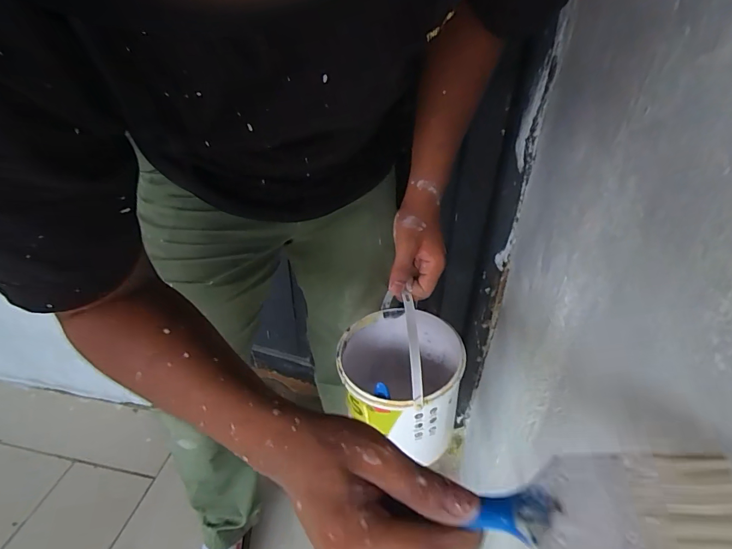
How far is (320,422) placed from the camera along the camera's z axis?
0.833 ft

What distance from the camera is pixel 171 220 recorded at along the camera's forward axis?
50.4 cm

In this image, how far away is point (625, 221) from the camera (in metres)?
0.318

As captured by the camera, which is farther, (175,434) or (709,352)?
(175,434)

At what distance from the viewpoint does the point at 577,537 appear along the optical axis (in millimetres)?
168

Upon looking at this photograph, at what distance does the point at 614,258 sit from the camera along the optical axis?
329 mm

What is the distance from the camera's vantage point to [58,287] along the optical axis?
271 millimetres

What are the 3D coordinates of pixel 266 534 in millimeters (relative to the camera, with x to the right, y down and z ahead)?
(-223, 584, 912)

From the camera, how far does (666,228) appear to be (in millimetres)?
264

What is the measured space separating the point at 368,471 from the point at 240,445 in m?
0.096

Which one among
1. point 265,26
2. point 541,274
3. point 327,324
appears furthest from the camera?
point 327,324

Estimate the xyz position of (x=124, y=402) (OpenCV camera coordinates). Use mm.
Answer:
(-705, 374, 1187)

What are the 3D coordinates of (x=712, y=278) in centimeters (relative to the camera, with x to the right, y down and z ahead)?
(18.4, 0.2, 21.6)

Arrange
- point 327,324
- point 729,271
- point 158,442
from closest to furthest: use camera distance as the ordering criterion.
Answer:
point 729,271
point 327,324
point 158,442

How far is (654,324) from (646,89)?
190 mm

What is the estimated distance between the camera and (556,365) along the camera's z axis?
17.01 inches

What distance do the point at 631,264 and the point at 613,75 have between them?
0.202 meters

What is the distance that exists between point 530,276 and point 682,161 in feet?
1.114

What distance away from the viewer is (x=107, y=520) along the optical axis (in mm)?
987

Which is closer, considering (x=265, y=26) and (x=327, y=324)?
(x=265, y=26)

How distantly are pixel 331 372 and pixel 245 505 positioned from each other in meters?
0.309

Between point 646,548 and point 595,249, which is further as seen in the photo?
point 595,249

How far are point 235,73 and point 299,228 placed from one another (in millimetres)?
339
